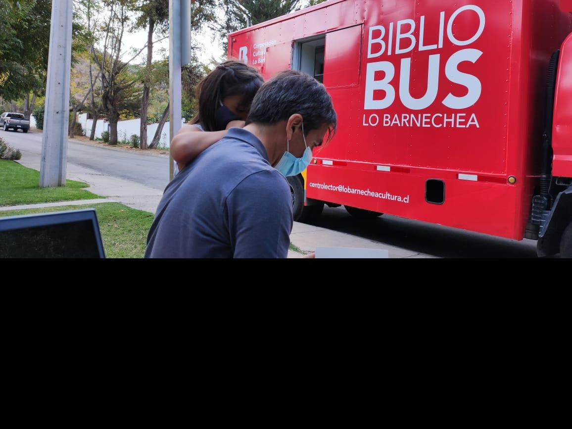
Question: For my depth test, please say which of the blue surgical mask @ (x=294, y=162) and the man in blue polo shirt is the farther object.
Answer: The blue surgical mask.

